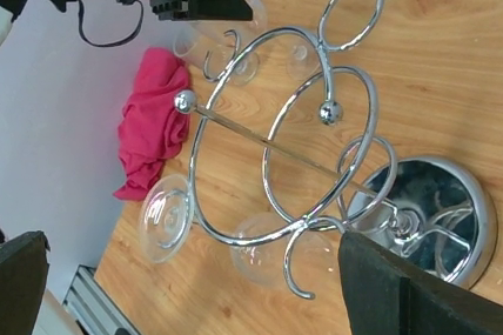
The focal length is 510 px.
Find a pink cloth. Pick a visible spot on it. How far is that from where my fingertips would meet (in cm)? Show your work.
Where the fingertips would meet: at (191, 242), depth ≈ 14.9 cm
Pink cloth: at (152, 126), depth ≈ 84.2 cm
Forward = object depth - fingertip depth = 84.2 - 14.9 = 69.3 cm
Right of the fingertips ≈ -9.2 cm
Down from the fingertips ≈ -10.2 cm
Straight-line distance = √(forward² + right² + down²) = √(69.3² + (-9.2)² + (-10.2)²) = 70.6 cm
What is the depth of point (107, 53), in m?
0.884
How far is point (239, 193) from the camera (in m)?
0.694
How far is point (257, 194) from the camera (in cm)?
66.7
